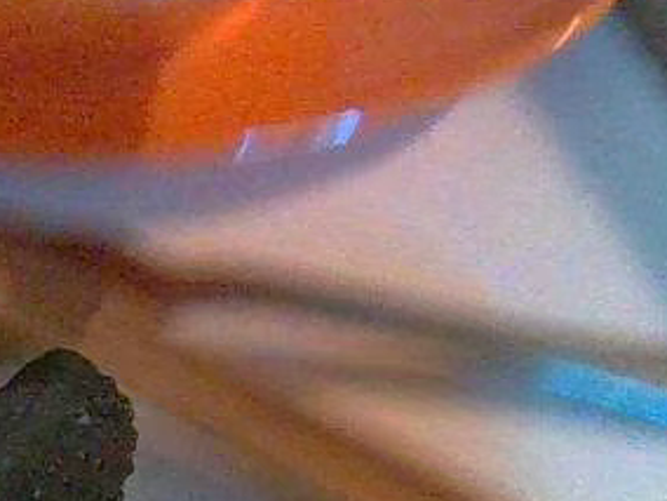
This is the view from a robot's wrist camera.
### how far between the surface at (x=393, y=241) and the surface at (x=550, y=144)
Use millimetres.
43 millimetres.

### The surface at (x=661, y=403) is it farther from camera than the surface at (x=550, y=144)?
No.

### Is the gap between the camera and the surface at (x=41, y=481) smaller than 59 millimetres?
No.

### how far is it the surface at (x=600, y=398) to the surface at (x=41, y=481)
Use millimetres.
100 millimetres.

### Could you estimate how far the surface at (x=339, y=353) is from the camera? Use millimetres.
150 millimetres.

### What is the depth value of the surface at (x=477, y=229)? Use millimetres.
171 millimetres.

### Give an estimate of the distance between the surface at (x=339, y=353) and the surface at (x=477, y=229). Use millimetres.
38 millimetres.

